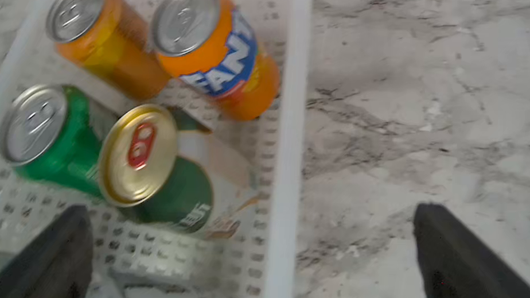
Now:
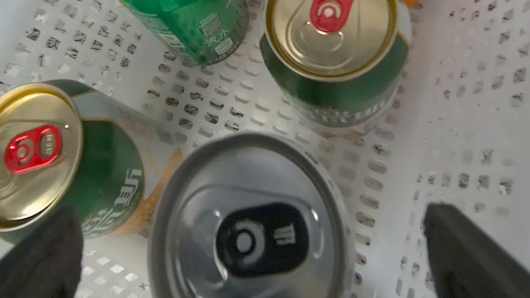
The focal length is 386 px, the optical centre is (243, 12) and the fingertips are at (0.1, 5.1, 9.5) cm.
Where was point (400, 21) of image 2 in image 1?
[181, 145]
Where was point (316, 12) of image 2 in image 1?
[131, 154]
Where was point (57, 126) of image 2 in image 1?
out of view
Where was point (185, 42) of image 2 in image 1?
[85, 190]
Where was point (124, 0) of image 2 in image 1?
[23, 175]
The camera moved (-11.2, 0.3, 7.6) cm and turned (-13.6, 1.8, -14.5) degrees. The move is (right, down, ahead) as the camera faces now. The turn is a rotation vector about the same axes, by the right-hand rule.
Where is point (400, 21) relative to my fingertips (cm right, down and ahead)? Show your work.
Same point in image 1: (181, 145)
Lens distortion: small
With the camera's turn undone = (181, 145) rotated by (13.6, -1.8, 14.5) degrees = (153, 30)
Parallax in x = 153 − 400 = -247 px
Pixels from centre = 153 − 243 = -90 px
Depth = (focal length × move right − pixels from centre × move ahead) / parallax = (386 × (-11.2) − (-90) × 7.6) / (-247) = (-4323.2 − (-684)) / (-247) = -3639.2 / (-247) = 14.7 cm
Right of the camera = (x − centre x) × depth / focal length = (400 − 243) × 14.7 / 386 = 6.0 cm
Down from the camera = (y − centre y) × depth / focal length = (21 − 12) × 14.7 / 386 = 0.3 cm
Offset = (right, down, depth) − fingertips = (6.0, 0.3, 14.7) − (0.1, 5.1, 9.5) = (5.9, -4.8, 5.2) cm
Is that point where the fingertips would close? no
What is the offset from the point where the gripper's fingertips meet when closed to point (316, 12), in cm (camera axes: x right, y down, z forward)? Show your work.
Same point in image 1: (131, 154)
Lens distortion: small
With the camera's turn undone = (131, 154) rotated by (13.6, -1.8, 14.5) degrees = (104, 26)
Parallax in x = 104 − 316 = -212 px
Pixels from centre = 104 − 243 = -139 px
Depth = (focal length × move right − pixels from centre × move ahead) / parallax = (386 × (-11.2) − (-139) × 7.6) / (-212) = (-4323.2 − (-1056.4)) / (-212) = -3266.8 / (-212) = 15.4 cm
Right of the camera = (x − centre x) × depth / focal length = (316 − 243) × 15.4 / 386 = 2.9 cm
Down from the camera = (y − centre y) × depth / focal length = (12 − 12) × 15.4 / 386 = 0.0 cm
Offset = (right, down, depth) − fingertips = (2.9, 0.0, 15.4) − (0.1, 5.1, 9.5) = (2.8, -5.1, 5.9) cm
Is that point where the fingertips would close? no
